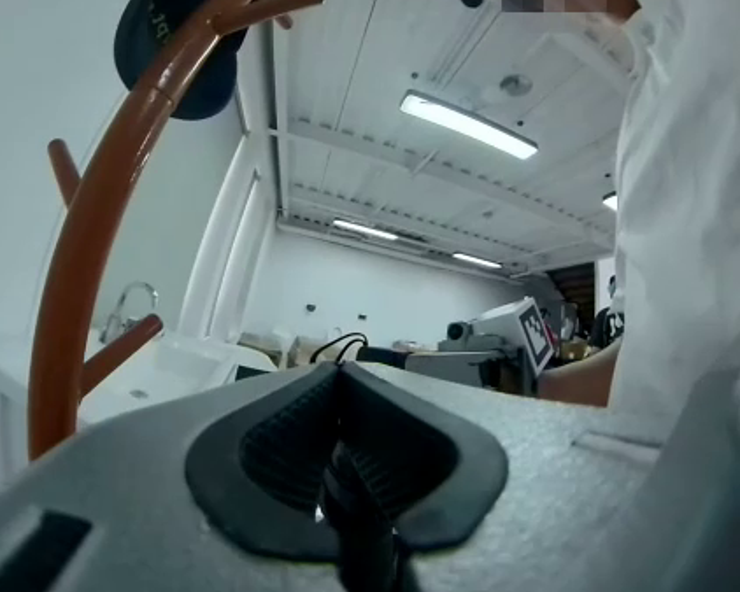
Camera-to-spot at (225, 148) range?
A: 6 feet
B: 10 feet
A
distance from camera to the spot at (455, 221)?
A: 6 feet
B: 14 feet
B
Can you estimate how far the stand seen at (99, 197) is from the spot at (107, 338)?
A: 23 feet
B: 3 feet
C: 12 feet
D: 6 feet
B
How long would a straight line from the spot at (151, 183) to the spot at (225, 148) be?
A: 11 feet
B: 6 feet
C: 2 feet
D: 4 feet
D
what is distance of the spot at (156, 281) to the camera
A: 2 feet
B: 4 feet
B
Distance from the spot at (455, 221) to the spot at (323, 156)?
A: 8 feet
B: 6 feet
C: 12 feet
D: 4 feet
A
